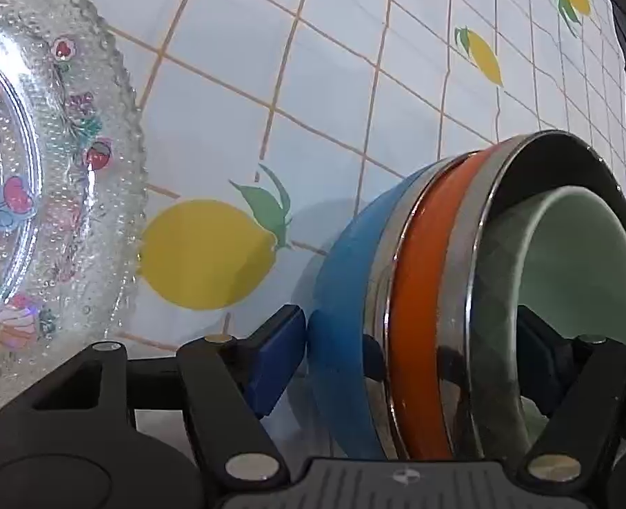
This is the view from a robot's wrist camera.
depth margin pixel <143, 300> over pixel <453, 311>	5.3 cm
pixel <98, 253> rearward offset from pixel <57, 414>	6.6 cm
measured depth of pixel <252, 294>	18.6 cm
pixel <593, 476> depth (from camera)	5.6 cm
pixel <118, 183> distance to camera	14.1 cm
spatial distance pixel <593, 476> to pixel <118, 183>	13.5 cm
